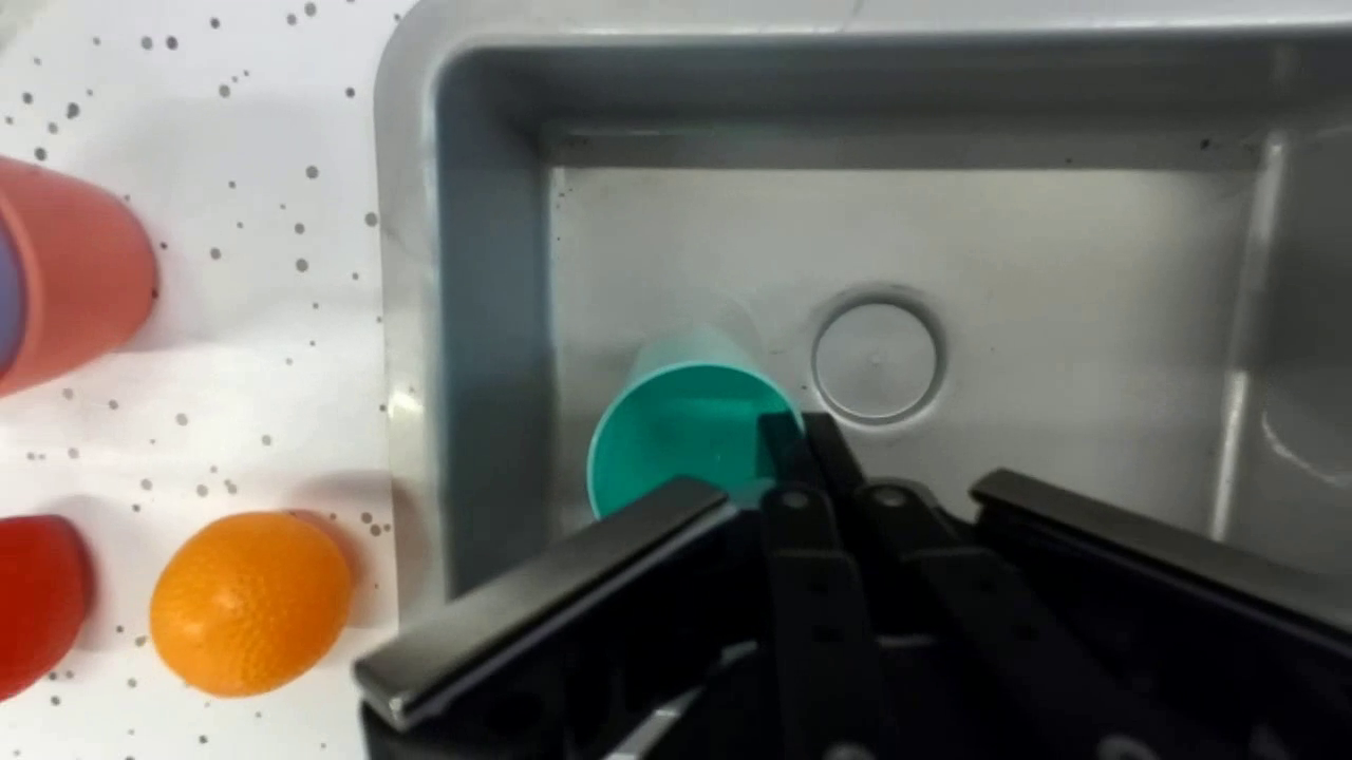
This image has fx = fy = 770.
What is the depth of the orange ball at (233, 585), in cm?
17.6
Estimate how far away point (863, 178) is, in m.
0.232
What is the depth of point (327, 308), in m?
0.192
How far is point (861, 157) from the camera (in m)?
0.231
